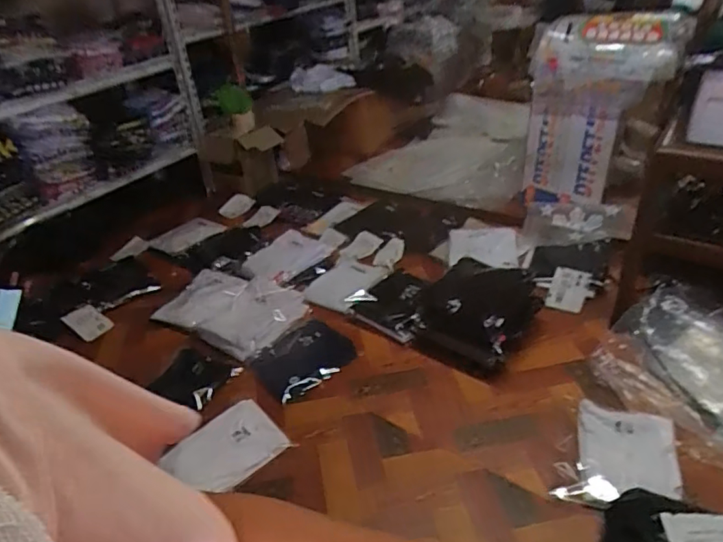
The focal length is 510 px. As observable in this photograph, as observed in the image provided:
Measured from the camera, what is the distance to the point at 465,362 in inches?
56.98

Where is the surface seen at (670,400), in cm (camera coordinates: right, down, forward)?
(75.8, 32.0, 128.2)

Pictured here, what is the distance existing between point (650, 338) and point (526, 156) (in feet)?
3.344

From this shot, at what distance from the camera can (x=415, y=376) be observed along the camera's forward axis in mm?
1453

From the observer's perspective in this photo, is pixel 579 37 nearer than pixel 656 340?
No

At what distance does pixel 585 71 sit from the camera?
1.868 meters

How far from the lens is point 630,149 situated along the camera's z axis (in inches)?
97.74

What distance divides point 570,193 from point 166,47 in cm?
188.4

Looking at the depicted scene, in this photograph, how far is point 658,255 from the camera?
1.485 meters

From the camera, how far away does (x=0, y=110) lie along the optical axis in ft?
6.001

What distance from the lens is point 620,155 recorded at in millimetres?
2333

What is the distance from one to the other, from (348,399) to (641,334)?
2.714 ft

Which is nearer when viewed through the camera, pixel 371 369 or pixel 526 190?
pixel 371 369

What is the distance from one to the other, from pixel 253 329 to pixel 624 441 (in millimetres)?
1061

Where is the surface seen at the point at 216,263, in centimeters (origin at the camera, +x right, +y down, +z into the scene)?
(-57.4, -2.9, 201.4)

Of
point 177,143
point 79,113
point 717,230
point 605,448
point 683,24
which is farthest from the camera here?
point 177,143

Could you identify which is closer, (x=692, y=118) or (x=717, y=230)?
(x=692, y=118)

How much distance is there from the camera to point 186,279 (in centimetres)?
205.6

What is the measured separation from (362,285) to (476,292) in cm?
44.0

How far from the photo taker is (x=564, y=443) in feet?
3.928

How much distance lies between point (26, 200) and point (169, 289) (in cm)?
66.0

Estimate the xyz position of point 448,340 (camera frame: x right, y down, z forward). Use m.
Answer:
(0.248, 0.198, 1.476)

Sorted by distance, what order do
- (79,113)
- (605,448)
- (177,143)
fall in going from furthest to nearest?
(177,143) → (79,113) → (605,448)
